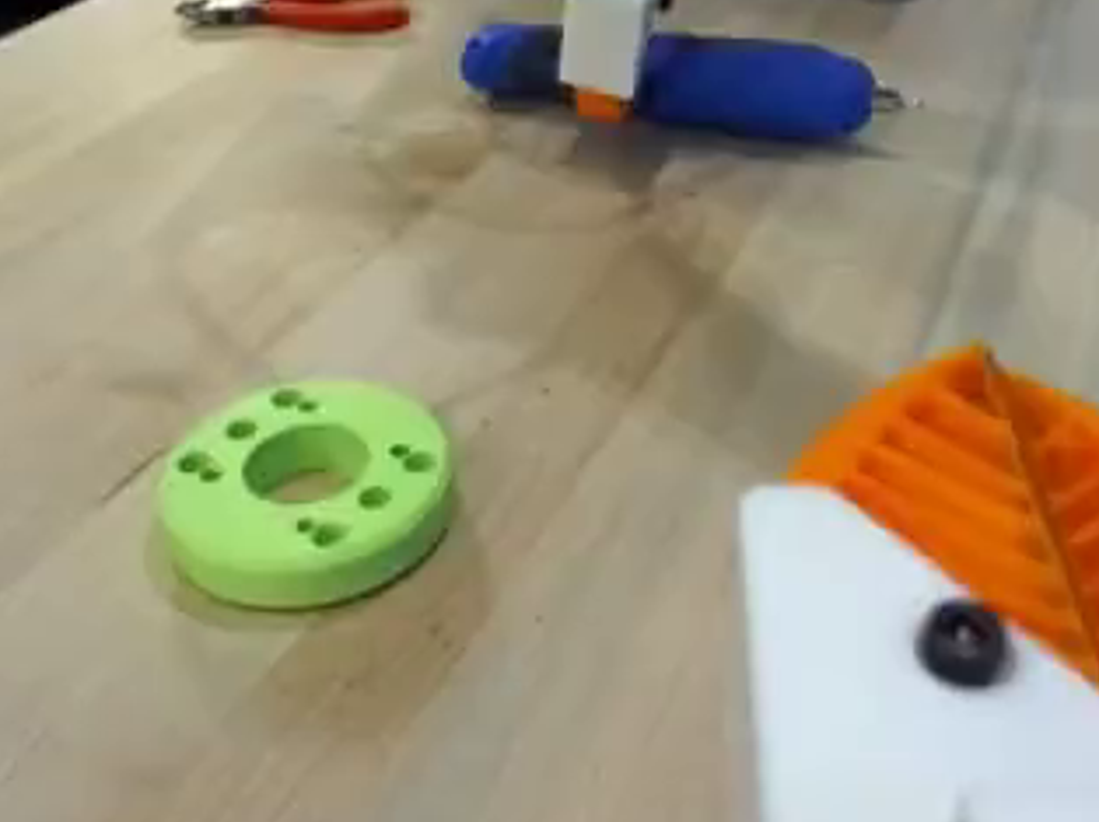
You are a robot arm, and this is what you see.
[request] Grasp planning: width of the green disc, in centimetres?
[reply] about 8.6 cm
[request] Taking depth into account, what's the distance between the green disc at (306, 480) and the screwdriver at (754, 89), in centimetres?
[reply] about 29.3 cm
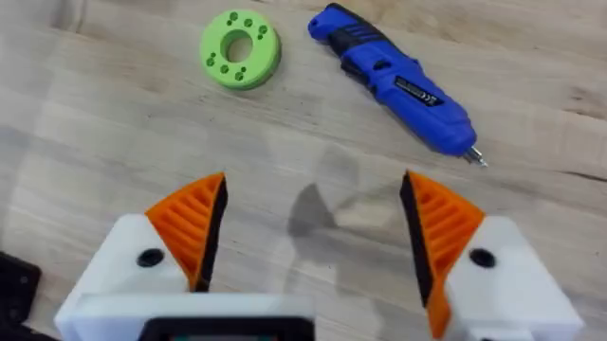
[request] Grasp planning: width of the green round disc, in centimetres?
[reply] about 9.2 cm
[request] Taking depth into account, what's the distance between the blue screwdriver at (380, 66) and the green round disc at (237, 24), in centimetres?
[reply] about 16.7 cm
